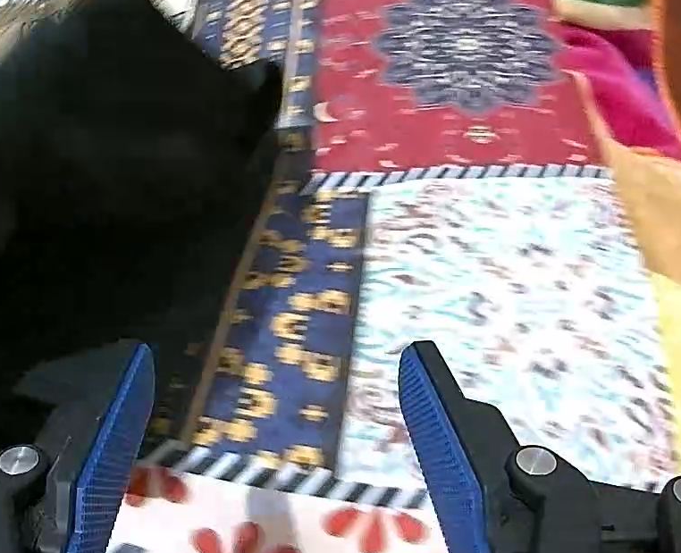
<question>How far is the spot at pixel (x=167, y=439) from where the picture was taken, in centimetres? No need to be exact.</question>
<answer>Around 18 centimetres.</answer>
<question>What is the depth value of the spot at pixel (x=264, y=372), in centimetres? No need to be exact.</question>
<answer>Around 20 centimetres.</answer>
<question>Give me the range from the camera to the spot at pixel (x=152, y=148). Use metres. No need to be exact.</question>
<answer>Around 0.19 metres.</answer>
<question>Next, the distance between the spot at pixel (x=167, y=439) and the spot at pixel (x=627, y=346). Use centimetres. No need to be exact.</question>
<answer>Around 17 centimetres.</answer>
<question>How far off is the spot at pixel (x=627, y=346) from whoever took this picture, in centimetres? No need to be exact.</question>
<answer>Around 20 centimetres.</answer>
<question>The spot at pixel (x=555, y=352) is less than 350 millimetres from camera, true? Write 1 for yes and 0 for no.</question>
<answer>1</answer>
